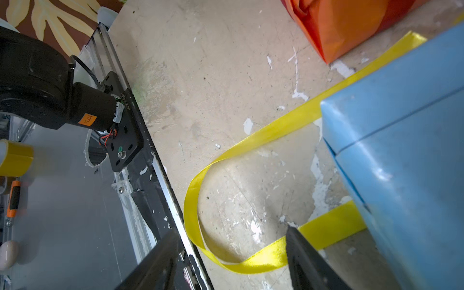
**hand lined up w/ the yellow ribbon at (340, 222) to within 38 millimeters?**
No

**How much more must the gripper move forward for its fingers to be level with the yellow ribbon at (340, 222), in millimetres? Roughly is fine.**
27 millimeters

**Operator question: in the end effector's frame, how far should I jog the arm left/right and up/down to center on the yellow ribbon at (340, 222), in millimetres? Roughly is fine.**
86 millimeters to the right / 21 millimeters down

